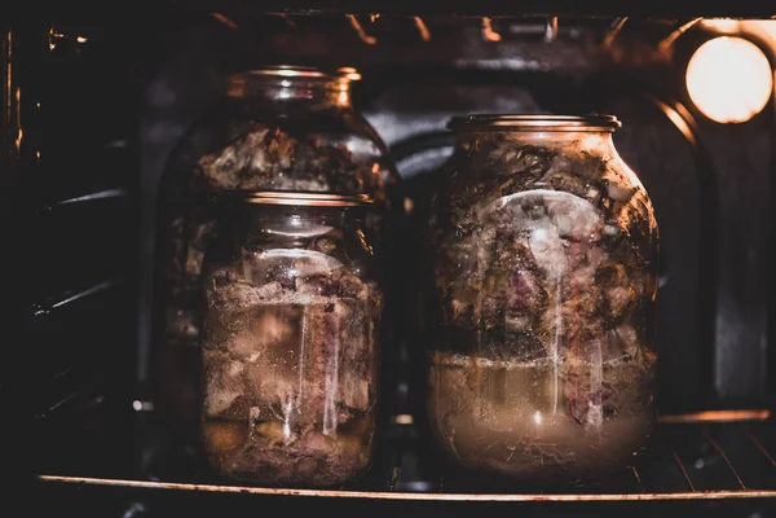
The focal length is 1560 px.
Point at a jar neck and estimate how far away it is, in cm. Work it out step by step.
Location: (546, 139)
Endpoints: (457, 135), (613, 143)
Span in pixels = √((613 − 457)² + (143 − 135)²) = 156 px
Real span ≈ 8.7 cm
Depth = focal length × real span ÷ span in pixels = 1560 × 8.7 ÷ 156 = 87.0 cm
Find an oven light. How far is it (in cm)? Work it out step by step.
Location: (730, 79)
Endpoints: (697, 49), (762, 109)
Span in pixels = √((762 − 697)² + (109 − 49)²) = 88 px
Real span ≈ 5.6 cm
Depth = focal length × real span ÷ span in pixels = 1560 × 5.6 ÷ 88 = 99.3 cm
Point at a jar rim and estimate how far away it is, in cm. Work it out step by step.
Location: (537, 122)
Endpoints: (450, 122), (621, 123)
Span in pixels = √((621 − 450)² + (123 − 122)²) = 171 px
Real span ≈ 9.3 cm
Depth = focal length × real span ÷ span in pixels = 1560 × 9.3 ÷ 171 = 84.8 cm
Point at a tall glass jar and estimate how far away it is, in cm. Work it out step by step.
Location: (239, 159)
Endpoints: (154, 400), (340, 69)
Span in pixels = √((340 − 154)² + (400 − 69)²) = 380 px
Real span ≈ 22.8 cm
Depth = focal length × real span ÷ span in pixels = 1560 × 22.8 ÷ 380 = 93.6 cm
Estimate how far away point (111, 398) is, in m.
0.982
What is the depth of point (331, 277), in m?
0.840
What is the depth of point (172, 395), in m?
0.932
